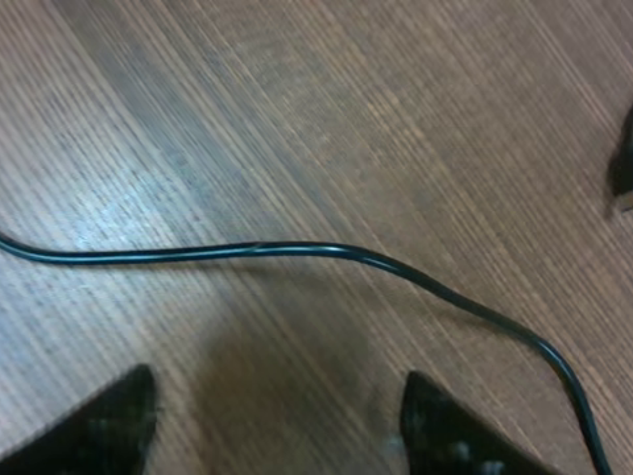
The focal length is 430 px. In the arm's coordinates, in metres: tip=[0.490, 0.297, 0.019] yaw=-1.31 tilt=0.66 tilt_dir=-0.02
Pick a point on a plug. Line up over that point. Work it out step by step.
Plug: pixel (628, 170)
Going straight down, the gripper lands at: (261, 373)
Gap right in the image: about 0.131 m
Gap up in the image: about 0.069 m
Image right, in the arm's axes = (cos(yaw), sin(yaw)) = (cos(-1.31), sin(-1.31)) = (0.258, -0.966)
Image up, in the arm's axes = (-sin(yaw), cos(yaw)) = (0.966, 0.258)
Move = gap right * image right + gap up * image up = 0.131 * (0.258, -0.966) + 0.069 * (0.966, 0.258) = (0.100, -0.109) m
Target = tip + move = (0.490, 0.297) + (0.100, -0.109) = (0.590, 0.188) m
Distance to move = sqrt(0.100^2 + (-0.109)^2) = 0.148 m
Lined up before the move (within 0.02 m)? 0.148 >= 0.02, so no
